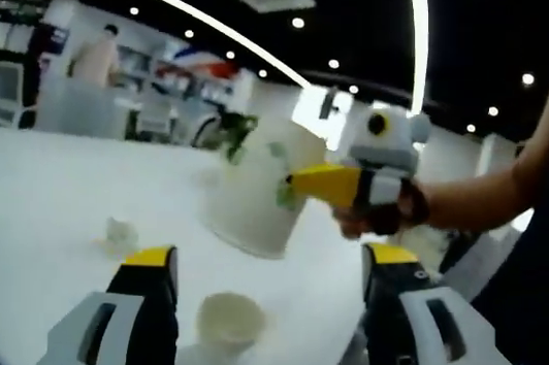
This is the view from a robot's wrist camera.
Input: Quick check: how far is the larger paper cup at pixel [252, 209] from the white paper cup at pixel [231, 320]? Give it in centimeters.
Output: Roughly 15.7 cm
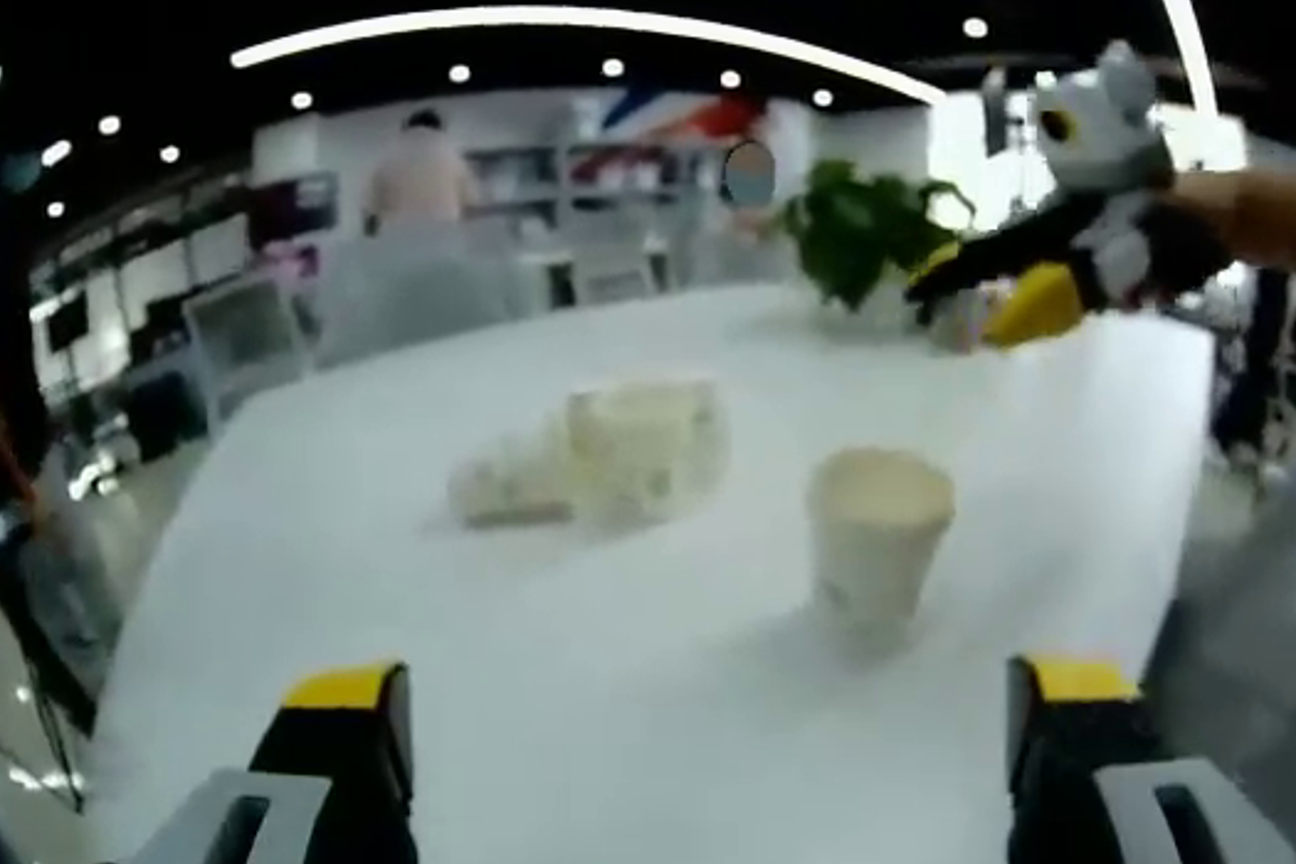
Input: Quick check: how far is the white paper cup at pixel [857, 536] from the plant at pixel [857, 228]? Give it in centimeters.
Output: Roughly 62.6 cm
